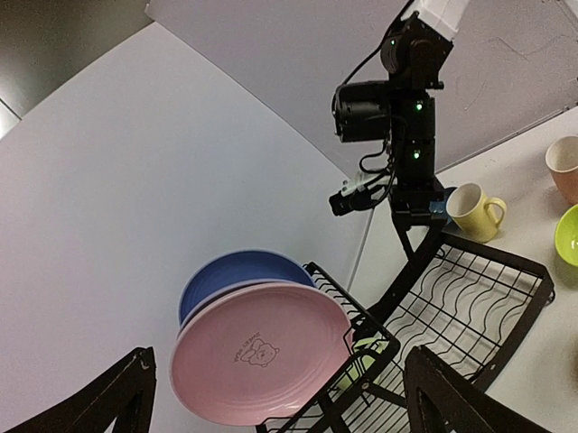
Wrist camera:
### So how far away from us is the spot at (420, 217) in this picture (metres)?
Roughly 0.326 m from the viewpoint.

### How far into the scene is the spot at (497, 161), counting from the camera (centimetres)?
Roughly 59.2 cm.

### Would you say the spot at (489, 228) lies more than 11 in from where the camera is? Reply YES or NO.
YES.

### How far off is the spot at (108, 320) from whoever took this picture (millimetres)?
The depth is 497 mm.

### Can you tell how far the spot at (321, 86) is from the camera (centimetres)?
Maybe 77.7 cm.

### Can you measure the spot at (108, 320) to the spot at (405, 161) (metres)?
Roughly 0.566 m in a straight line.

